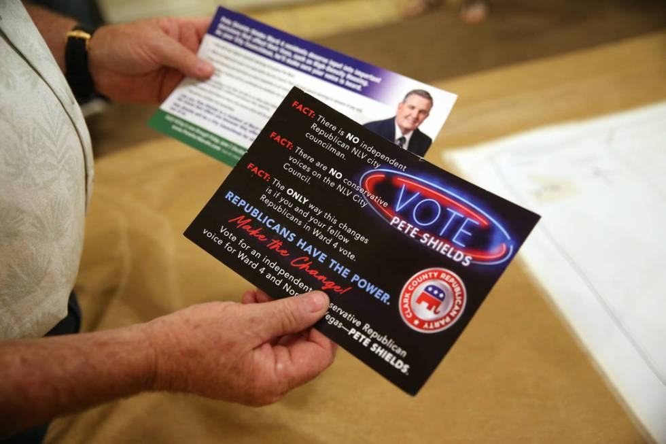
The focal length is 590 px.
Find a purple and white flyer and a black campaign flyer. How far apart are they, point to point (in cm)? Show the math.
Purple and white flyer: at (282, 69), depth ≈ 48.3 cm
Black campaign flyer: at (361, 237), depth ≈ 38.2 cm
Difference in the image plane ≈ 14.7 cm
Depth difference = 48.3 - 38.2 = 10.1 cm
Distance = sqrt(difference in the image plane^2 + depth difference^2) = sqrt(14.7^2 + 10.1^2) = 17.8 cm
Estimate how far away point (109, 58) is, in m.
0.535
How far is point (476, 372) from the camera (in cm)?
49.7
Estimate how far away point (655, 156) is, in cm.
63.1
